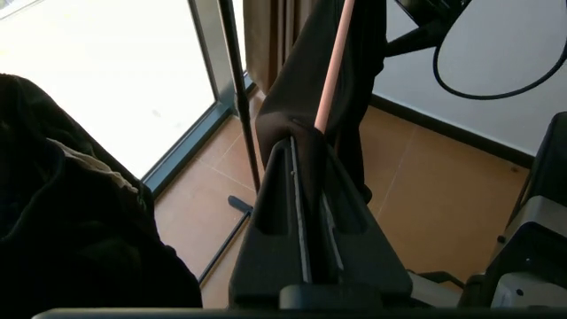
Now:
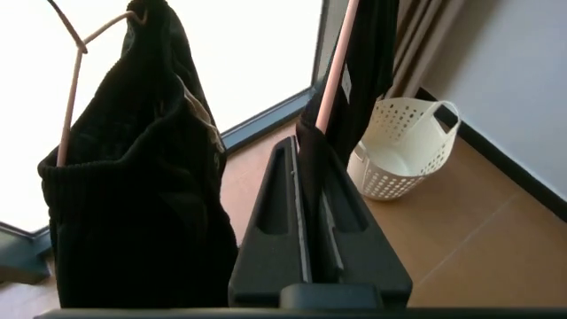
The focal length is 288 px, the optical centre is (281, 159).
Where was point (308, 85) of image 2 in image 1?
[213, 100]
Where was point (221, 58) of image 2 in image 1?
[113, 104]
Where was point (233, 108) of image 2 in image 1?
[146, 147]
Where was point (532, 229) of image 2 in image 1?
[435, 154]
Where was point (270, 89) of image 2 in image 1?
[177, 117]
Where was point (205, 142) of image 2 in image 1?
[111, 189]
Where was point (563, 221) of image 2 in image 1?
[452, 139]
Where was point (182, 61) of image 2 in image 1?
[56, 125]
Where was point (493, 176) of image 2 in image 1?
[394, 123]
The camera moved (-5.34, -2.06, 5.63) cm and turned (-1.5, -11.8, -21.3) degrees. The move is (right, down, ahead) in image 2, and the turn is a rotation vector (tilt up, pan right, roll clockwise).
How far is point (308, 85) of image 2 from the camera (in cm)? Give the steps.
Match in image 1: (213, 100)
Lens distortion: small
With the camera's turn undone = (213, 100) rotated by (1.5, 11.8, 21.3) degrees = (299, 84)
Shift in x = 299 − 308 = -9 px, too small to triangulate
Depth ≈ 161.5 cm
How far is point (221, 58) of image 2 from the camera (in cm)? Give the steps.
Match in image 1: (113, 104)
Lens distortion: small
With the camera's turn undone = (113, 104) rotated by (1.5, 11.8, 21.3) degrees = (212, 58)
Shift in x = 212 − 221 = -9 px, too small to triangulate
Depth ≈ 122.4 cm
